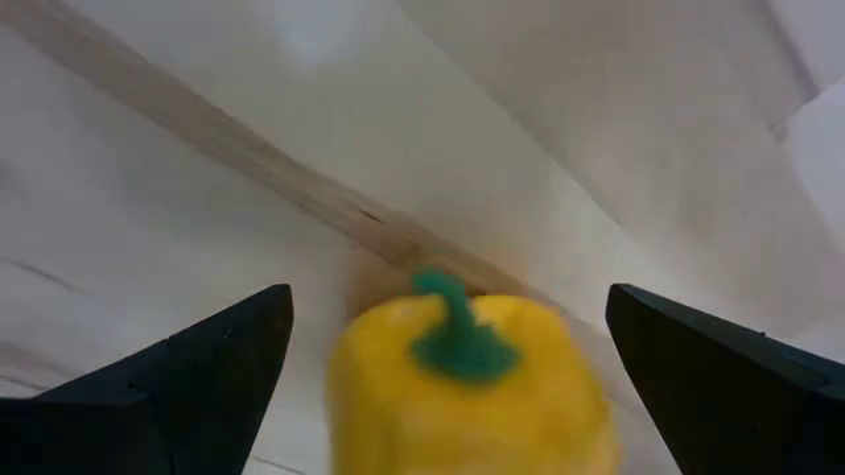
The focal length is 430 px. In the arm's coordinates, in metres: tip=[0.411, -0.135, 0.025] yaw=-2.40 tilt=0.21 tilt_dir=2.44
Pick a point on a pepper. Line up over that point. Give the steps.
Pepper: at (472, 376)
Spot straight below the gripper: (453, 242)
Offset right in the picture ≈ 0.005 m
Offset up in the picture ≈ -0.026 m
Picture right, in the arm's axes = (cos(yaw), sin(yaw)) = (cos(-2.40), sin(-2.40)) = (-0.737, -0.675)
Picture up, in the arm's axes = (-sin(yaw), cos(yaw)) = (0.675, -0.737)
Move = offset right × picture right + offset up × picture up = 0.005 × (-0.737, -0.675) + (-0.026) × (0.675, -0.737) = (-0.021, 0.016) m
New position = tip + move = (0.411, -0.135) + (-0.021, 0.016) = (0.390, -0.119) m
Length of the move = √((-0.021)² + 0.016²) = 0.026 m
Lined up before moving (within 0.02 m)? 0.026 ≥ 0.02, so no
